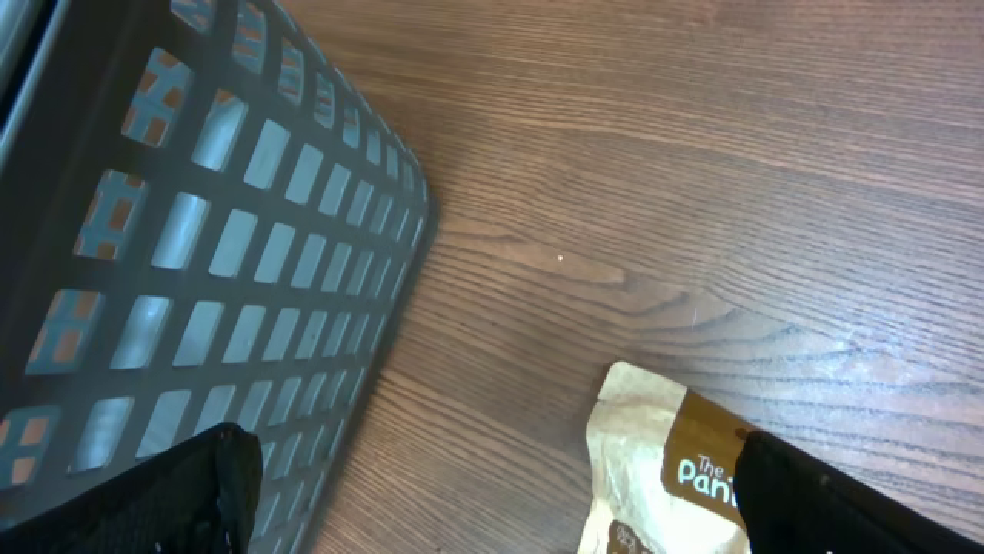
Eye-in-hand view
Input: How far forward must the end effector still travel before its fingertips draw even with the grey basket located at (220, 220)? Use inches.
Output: Around 3.9 in.
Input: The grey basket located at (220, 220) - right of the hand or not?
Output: No.
